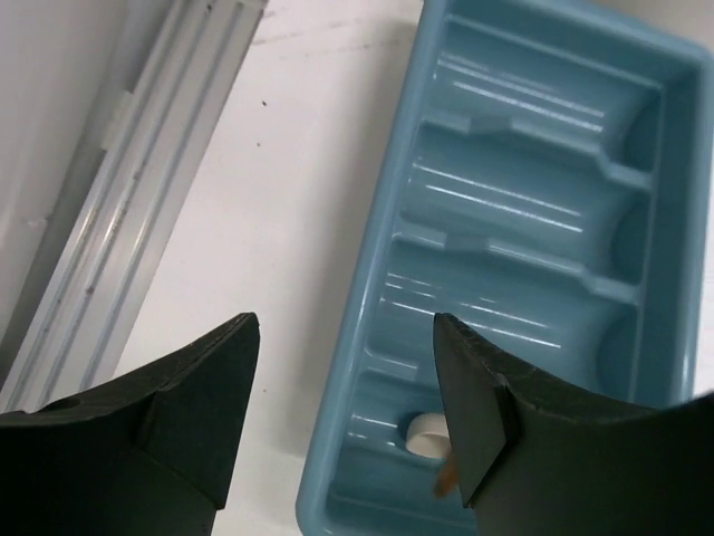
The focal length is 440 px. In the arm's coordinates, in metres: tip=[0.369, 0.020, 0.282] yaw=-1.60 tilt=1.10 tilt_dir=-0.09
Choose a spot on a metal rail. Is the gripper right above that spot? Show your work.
Metal rail: at (146, 190)
Where the gripper would land: (317, 349)
Offset right in the image ≈ -0.177 m
Offset up in the image ≈ 0.159 m
Image right, in the arm's axes = (cos(yaw), sin(yaw)) = (cos(-1.60), sin(-1.60)) = (-0.029, -1.000)
Image up, in the arm's axes = (-sin(yaw), cos(yaw)) = (1.000, -0.029)
Move = offset right × image right + offset up × image up = -0.177 × (-0.029, -1.000) + 0.159 × (1.000, -0.029) = (0.164, 0.172) m
Goal = tip + move = (0.369, 0.020) + (0.164, 0.172) = (0.533, 0.192) m
Distance to move = √(0.164² + 0.172²) = 0.238 m
Lined up (within 0.02 m)? 0.238 ≥ 0.02, so no
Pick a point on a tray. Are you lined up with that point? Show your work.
Tray: at (524, 201)
Where the gripper would land: (317, 349)
Offset right in the image ≈ 0.214 m
Offset up in the image ≈ 0.152 m
Image right, in the arm's axes = (cos(yaw), sin(yaw)) = (cos(-1.60), sin(-1.60)) = (-0.029, -1.000)
Image up, in the arm's axes = (-sin(yaw), cos(yaw)) = (1.000, -0.029)
Move = offset right × image right + offset up × image up = 0.214 × (-0.029, -1.000) + 0.152 × (1.000, -0.029) = (0.146, -0.218) m
Goal = tip + move = (0.369, 0.020) + (0.146, -0.218) = (0.515, -0.198) m
Distance to move = √(0.146² + (-0.218)²) = 0.262 m
Lined up (within 0.02 m)? 0.262 ≥ 0.02, so no
